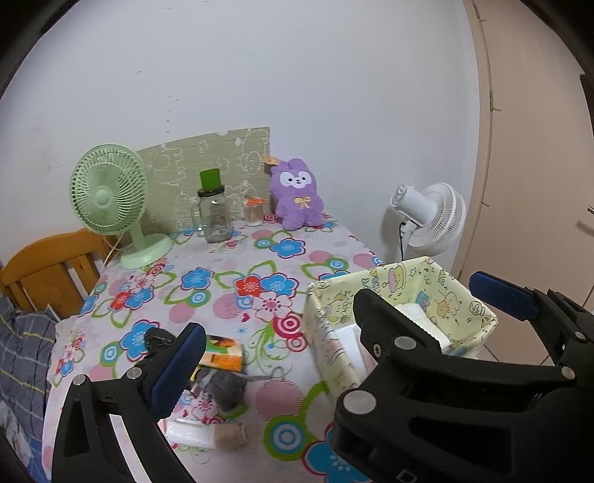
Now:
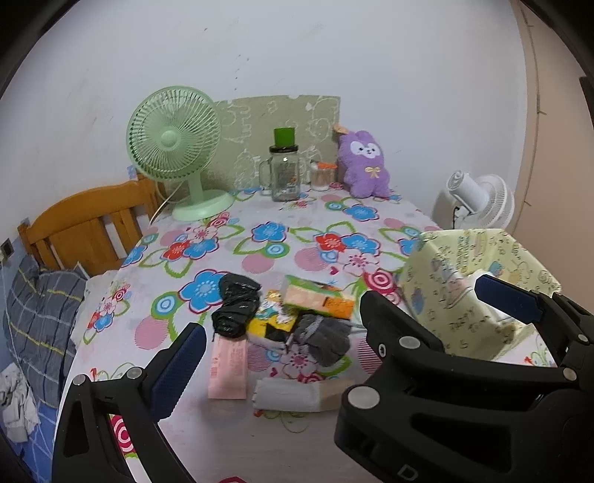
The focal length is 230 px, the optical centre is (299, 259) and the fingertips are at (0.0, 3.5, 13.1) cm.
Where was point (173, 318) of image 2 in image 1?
[115, 365]
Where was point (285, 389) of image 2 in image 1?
[190, 429]
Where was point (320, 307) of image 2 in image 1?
[209, 363]
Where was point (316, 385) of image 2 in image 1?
[212, 428]
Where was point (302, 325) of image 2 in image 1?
[199, 377]
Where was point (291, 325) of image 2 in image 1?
[194, 375]
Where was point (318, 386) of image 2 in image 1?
[214, 428]
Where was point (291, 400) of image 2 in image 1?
[194, 438]
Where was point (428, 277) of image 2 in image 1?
[315, 331]
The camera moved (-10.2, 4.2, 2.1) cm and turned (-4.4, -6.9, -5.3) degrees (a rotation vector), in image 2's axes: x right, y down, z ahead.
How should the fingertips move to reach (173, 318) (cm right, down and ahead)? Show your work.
Match in image 1: (115, 365)
Lens distortion: too large to triangulate
Depth: about 27.1 cm
Right of the camera: about -17.1 cm
Down from the camera: about 7.9 cm
From the fingertips = (right, down, depth) - fingertips = (-17.1, 7.9, 27.1) - (0.0, 3.5, 13.1) = (-17.1, 4.4, 14.0) cm
Would closing now pinch that exact spot? no
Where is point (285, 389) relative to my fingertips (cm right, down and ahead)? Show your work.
Match in image 1: (190, 429)
Lens distortion: too large to triangulate
Depth: about 18.4 cm
Right of the camera: about -1.3 cm
Down from the camera: about 11.7 cm
From the fingertips = (right, down, depth) - fingertips = (-1.3, 11.7, 18.4) - (0.0, 3.5, 13.1) = (-1.3, 8.2, 5.3) cm
Would closing now pinch that exact spot? no
